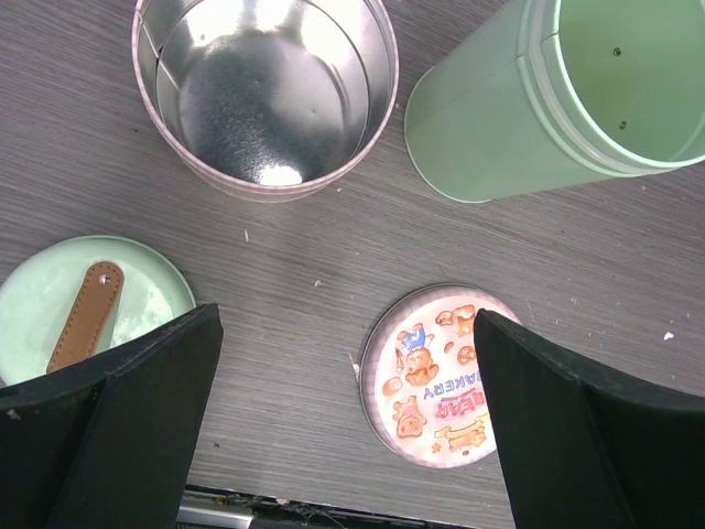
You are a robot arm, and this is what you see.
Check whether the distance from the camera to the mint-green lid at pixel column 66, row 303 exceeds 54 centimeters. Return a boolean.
False

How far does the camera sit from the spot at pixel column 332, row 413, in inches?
12.1

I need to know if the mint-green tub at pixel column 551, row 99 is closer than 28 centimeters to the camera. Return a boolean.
True

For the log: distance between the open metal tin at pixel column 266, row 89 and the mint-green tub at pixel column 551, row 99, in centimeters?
18.1

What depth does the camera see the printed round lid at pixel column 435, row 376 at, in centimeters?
30.9

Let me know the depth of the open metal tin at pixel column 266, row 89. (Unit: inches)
11.1

